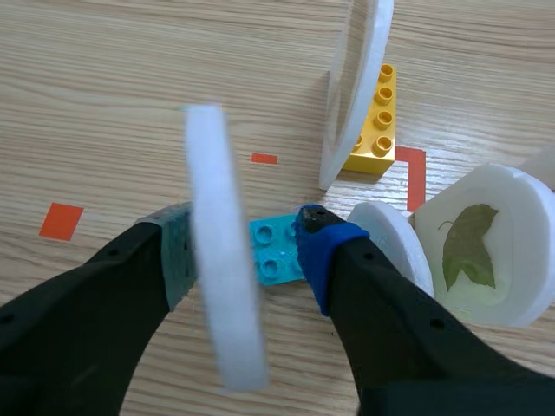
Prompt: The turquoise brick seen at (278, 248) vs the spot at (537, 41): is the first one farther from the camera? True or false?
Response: False.

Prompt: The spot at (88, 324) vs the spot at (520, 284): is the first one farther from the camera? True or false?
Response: False.

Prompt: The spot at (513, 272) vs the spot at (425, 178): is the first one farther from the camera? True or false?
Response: False.

